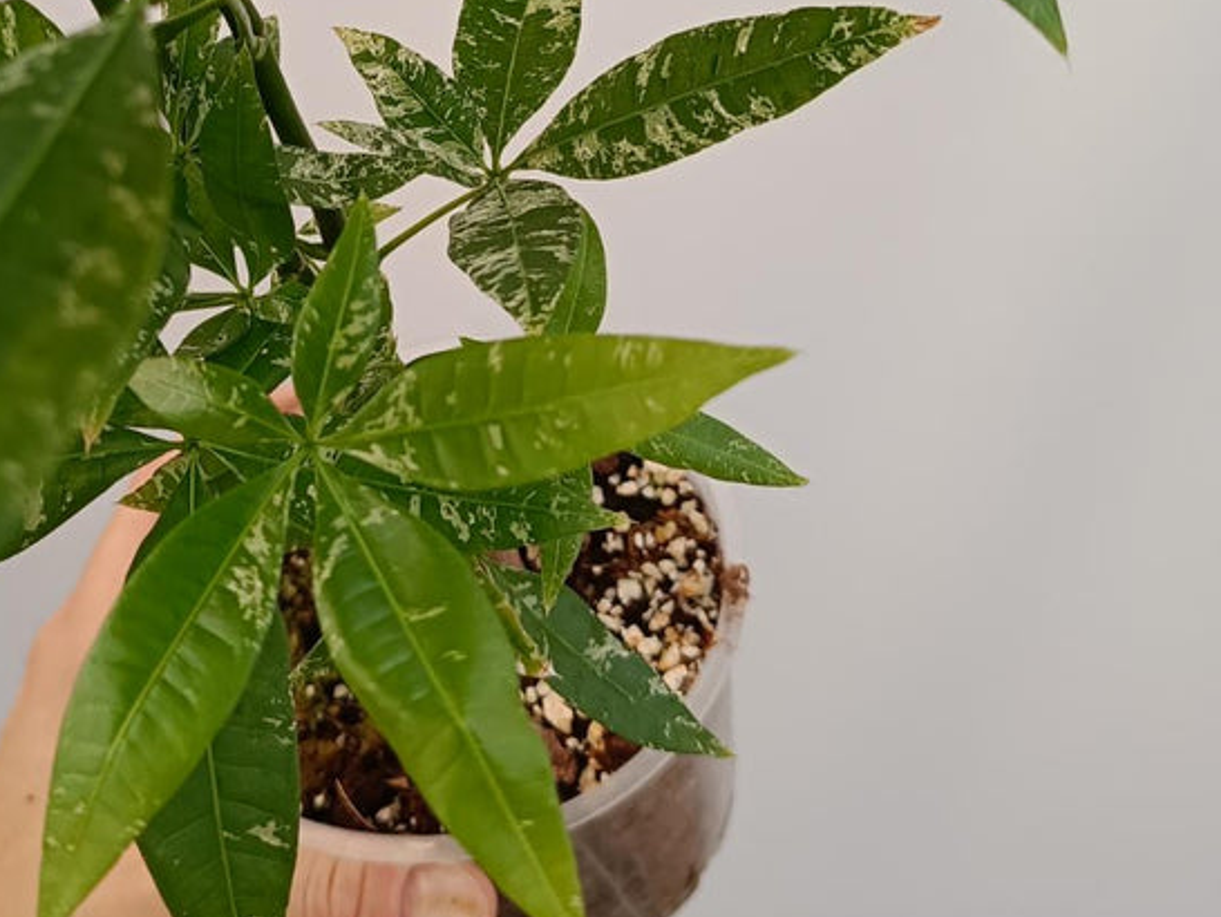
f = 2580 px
(1) Tell me the distance between the camera and the clear plastic pot seen at x=616, y=826. Measure in millimetres.
Solution: 615
